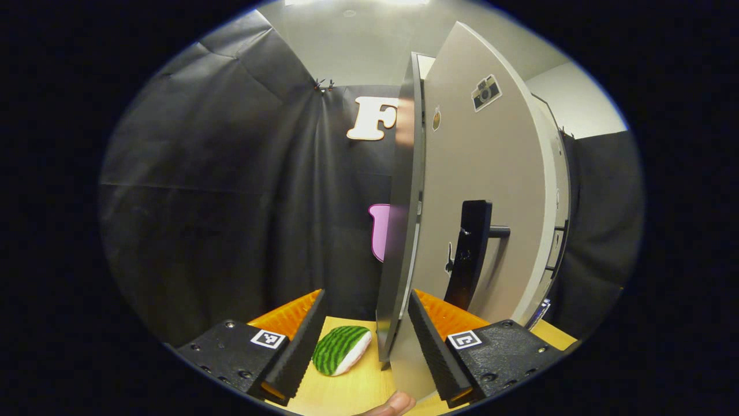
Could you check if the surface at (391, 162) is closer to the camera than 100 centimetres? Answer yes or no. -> Yes
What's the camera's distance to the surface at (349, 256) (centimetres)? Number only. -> 77
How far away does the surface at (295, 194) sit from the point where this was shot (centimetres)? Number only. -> 66
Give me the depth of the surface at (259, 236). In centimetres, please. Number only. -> 49
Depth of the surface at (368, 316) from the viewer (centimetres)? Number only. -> 80
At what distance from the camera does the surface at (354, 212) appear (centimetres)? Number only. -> 76
